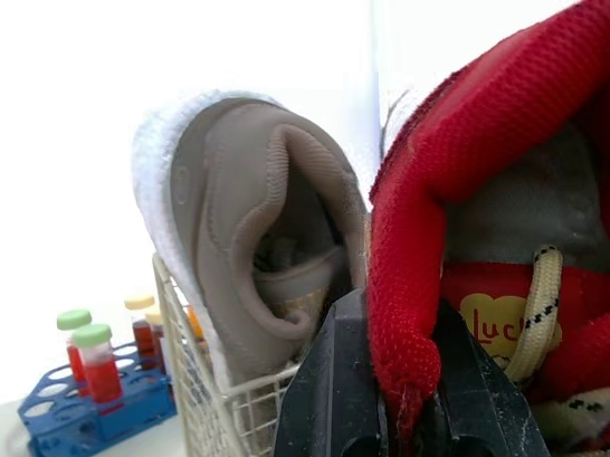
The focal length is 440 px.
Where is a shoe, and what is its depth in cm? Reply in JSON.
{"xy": [249, 200], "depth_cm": 15.2}
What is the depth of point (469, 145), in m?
0.06
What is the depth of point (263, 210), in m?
0.15
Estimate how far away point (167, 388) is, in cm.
46.9
